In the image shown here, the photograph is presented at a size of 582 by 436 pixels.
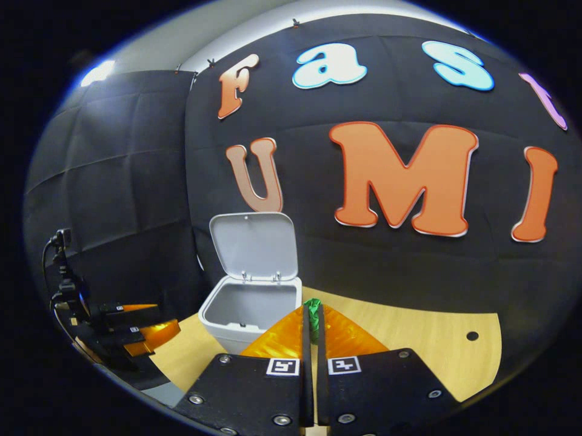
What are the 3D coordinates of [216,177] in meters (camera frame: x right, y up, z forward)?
(-0.316, 0.193, 0.767)

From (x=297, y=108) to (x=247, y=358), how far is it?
0.60 meters

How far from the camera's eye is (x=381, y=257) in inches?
20.42

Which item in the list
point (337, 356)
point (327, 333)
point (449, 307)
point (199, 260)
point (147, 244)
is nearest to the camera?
point (337, 356)

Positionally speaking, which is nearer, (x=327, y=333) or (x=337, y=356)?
(x=337, y=356)

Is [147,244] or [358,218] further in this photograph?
[147,244]

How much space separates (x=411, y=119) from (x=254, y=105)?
49.6cm

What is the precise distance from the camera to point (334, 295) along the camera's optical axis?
677 millimetres

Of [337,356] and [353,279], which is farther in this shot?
[353,279]

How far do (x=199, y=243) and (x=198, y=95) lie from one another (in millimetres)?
884

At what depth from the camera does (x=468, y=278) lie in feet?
1.22

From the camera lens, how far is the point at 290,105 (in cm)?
49.4

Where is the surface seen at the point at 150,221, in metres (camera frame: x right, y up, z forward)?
(-0.669, -0.015, 0.742)

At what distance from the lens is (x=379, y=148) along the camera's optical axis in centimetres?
40.6

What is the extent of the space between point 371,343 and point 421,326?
2.205ft

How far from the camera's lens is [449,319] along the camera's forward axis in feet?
1.43

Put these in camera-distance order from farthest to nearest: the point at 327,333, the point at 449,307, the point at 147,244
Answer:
the point at 147,244 → the point at 449,307 → the point at 327,333

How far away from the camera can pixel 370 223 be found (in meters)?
0.49

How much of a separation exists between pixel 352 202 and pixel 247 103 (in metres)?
0.53

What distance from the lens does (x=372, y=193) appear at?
1.525ft

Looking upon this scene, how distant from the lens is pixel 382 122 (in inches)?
14.91

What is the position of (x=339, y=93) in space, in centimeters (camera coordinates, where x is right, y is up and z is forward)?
(11.9, 37.8, 40.6)

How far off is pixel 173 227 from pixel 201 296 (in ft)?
1.69
